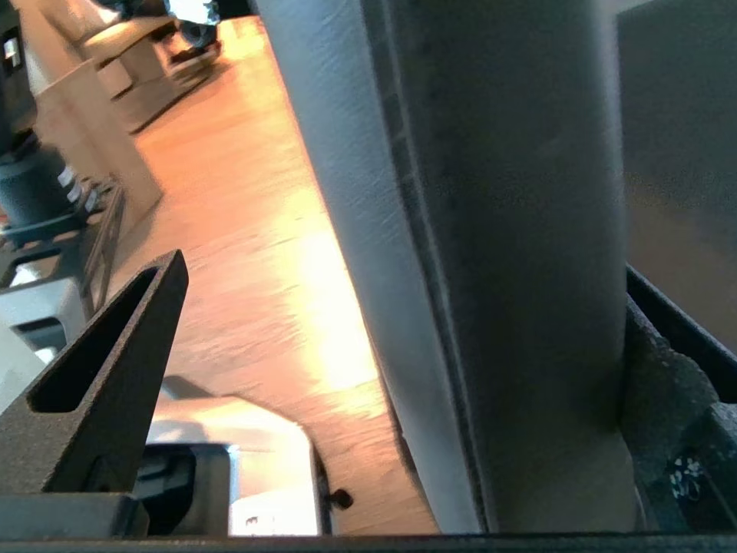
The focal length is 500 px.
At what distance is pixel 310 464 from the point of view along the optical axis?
1.778 feet

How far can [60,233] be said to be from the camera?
0.50 meters

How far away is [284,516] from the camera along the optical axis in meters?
0.49

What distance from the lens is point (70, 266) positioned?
1.502 feet

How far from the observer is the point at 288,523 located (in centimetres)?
49.1

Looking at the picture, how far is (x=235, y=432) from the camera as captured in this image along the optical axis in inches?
22.56

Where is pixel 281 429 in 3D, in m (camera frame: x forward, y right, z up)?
(0.574, -0.103, -0.182)

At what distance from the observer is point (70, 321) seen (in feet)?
1.37

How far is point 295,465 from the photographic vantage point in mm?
537

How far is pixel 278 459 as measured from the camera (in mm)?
542
